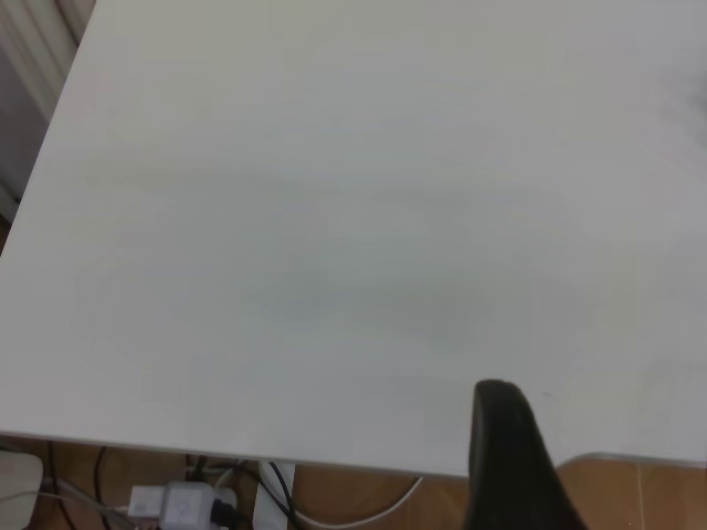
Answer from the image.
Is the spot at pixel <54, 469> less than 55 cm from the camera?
Nope
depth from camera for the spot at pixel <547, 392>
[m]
0.478 m
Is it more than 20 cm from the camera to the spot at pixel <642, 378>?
Yep
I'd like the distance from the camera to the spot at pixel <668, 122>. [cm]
57.3 cm
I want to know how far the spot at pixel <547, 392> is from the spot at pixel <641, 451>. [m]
0.070 m
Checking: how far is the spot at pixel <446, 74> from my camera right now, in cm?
60.1 cm
